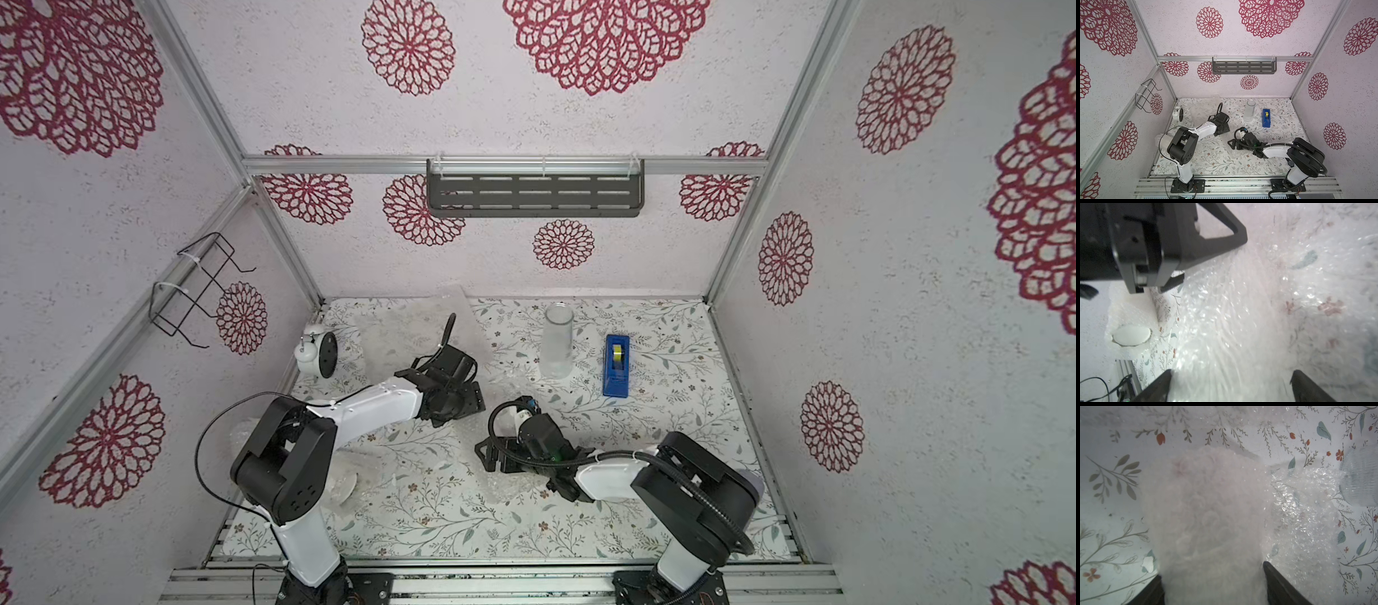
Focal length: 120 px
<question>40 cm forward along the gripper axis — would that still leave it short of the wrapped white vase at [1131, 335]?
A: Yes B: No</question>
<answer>B</answer>
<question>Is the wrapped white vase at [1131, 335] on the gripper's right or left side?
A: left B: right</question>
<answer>A</answer>
